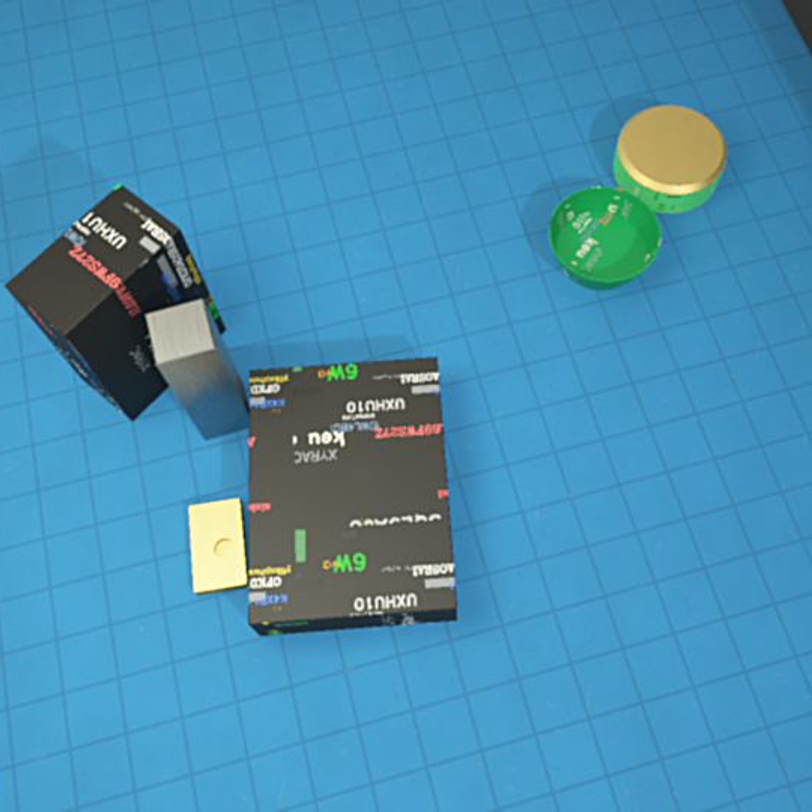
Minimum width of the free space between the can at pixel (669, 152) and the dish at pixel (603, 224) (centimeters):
1.1 centimeters
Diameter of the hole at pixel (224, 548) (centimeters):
1.4 centimeters
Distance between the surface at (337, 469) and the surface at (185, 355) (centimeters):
12.8 centimeters
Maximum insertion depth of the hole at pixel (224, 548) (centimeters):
0.6 centimeters
